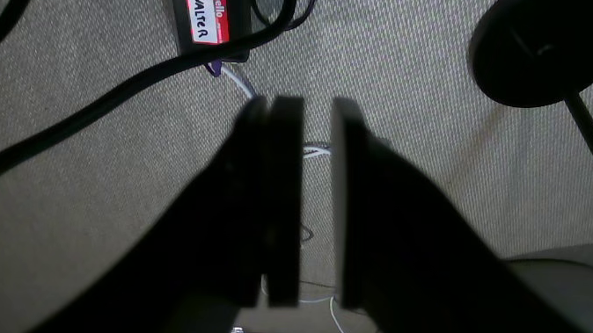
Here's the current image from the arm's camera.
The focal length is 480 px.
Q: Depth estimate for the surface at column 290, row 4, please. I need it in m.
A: About 0.685 meters
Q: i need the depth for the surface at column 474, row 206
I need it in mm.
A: About 993 millimeters
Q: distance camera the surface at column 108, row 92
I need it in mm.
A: About 781 millimeters
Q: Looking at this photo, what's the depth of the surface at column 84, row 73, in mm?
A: About 801 millimeters
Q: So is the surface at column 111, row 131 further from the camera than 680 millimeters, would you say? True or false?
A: True
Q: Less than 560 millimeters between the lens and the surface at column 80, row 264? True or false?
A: False
